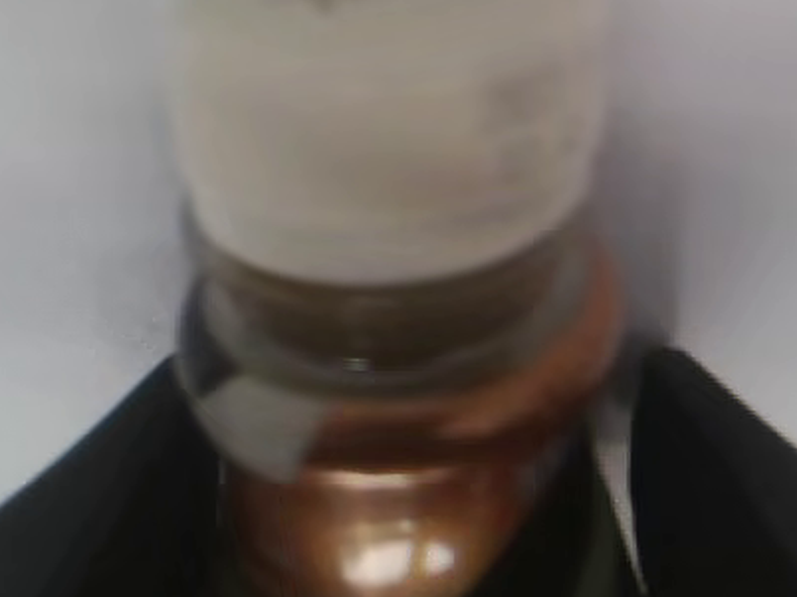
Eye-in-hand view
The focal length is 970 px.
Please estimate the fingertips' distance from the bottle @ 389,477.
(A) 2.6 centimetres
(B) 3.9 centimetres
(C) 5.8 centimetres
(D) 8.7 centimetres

B

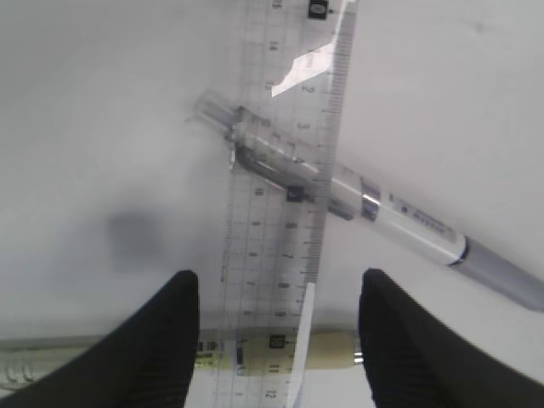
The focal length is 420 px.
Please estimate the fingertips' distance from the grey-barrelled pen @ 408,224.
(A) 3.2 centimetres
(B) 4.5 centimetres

B

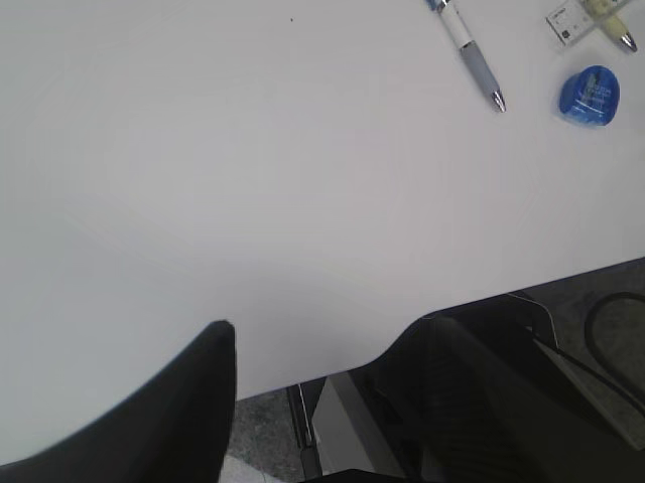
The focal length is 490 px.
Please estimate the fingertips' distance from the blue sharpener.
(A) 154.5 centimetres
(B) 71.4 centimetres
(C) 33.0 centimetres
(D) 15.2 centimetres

C

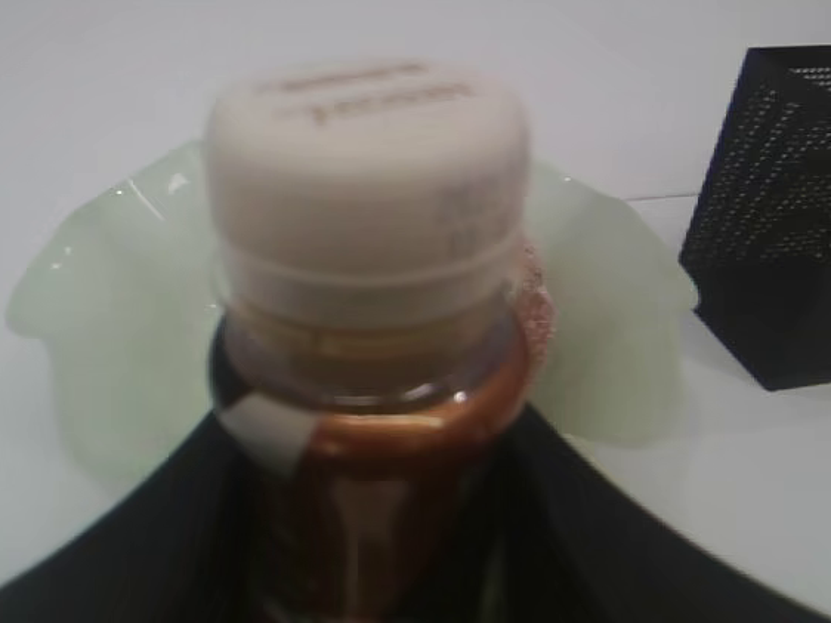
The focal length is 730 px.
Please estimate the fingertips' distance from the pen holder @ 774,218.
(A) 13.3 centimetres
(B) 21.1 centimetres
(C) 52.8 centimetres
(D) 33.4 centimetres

B

